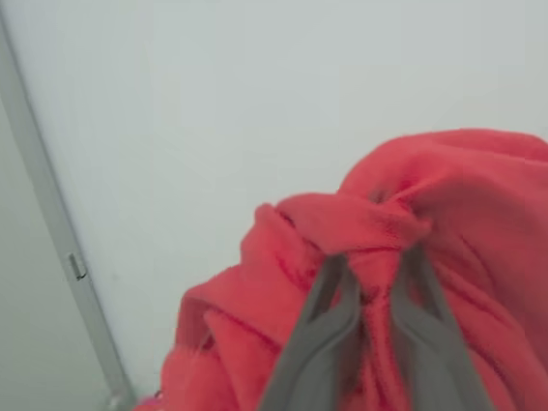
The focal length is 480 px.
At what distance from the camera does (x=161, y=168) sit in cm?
63.3

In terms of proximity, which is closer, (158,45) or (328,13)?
(328,13)

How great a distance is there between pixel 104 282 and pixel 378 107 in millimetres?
481

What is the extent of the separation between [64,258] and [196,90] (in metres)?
0.295

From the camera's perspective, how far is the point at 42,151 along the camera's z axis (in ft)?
2.261

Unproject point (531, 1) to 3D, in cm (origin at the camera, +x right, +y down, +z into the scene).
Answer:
(22.1, -18.2, 37.7)

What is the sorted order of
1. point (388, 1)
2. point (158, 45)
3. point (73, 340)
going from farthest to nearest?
point (73, 340), point (158, 45), point (388, 1)

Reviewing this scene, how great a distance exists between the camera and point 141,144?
0.633m

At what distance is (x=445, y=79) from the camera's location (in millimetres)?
436

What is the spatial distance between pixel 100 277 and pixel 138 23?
0.360 m

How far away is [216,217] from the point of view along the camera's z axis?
0.623 meters

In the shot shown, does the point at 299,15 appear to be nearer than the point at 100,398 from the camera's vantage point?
Yes

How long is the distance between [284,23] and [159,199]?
282 millimetres

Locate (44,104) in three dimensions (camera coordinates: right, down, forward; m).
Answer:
(-0.281, -0.127, 0.681)

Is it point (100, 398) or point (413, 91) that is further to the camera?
point (100, 398)

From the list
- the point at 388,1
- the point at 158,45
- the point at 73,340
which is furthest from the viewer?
the point at 73,340

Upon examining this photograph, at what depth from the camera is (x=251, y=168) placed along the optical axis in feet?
1.886

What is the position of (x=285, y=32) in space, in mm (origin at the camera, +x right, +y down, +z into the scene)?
(12, -176, 496)

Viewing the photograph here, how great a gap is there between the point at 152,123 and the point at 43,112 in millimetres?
165

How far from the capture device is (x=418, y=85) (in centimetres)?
45.0

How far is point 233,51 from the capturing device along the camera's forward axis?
0.531m

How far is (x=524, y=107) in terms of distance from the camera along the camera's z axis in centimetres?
40.8

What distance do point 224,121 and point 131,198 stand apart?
184 mm
